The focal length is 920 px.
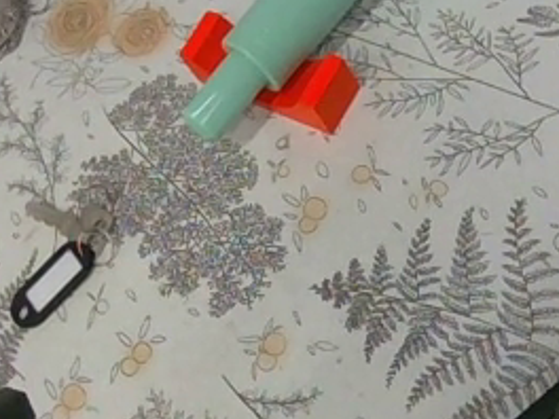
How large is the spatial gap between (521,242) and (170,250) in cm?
15.2

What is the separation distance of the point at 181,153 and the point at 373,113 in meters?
0.091

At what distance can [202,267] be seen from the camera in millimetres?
397

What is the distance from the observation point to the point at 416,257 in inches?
14.32

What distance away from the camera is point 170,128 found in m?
0.434

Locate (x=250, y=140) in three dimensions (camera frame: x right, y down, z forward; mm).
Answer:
(-12, -30, 414)

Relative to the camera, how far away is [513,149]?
36.7 cm

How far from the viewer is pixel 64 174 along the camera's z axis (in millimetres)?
446

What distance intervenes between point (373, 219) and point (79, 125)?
0.163 meters

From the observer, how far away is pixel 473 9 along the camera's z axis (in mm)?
400

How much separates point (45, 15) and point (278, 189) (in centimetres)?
18.0

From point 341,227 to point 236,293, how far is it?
0.172 feet

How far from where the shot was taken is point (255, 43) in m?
0.389

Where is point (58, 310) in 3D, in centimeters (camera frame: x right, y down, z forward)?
(-10.0, 4.6, 41.7)

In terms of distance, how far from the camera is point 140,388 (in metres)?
0.385

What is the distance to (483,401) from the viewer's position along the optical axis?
13.03 inches

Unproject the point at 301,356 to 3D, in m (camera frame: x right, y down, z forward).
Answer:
(0.009, 0.059, 0.364)

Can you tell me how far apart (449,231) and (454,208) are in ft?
0.034
